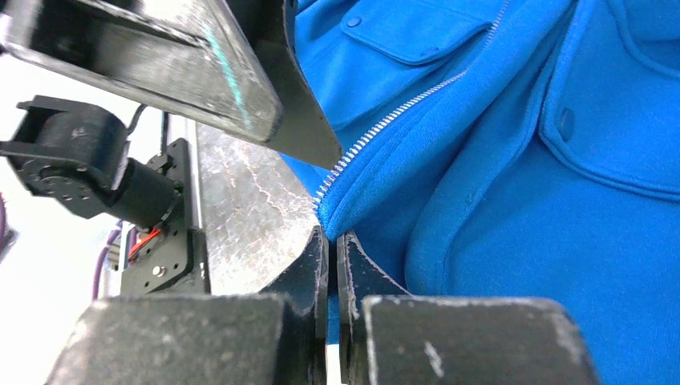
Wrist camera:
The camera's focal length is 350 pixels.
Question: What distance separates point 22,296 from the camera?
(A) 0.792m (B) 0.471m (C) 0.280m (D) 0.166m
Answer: B

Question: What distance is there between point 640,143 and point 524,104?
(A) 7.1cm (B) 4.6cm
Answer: A

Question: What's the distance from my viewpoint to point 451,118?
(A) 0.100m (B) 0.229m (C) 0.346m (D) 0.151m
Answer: D

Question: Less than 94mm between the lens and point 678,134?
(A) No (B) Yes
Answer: A

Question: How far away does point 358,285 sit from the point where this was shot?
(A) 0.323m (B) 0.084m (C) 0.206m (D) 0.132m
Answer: B

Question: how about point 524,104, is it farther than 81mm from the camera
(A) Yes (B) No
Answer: A

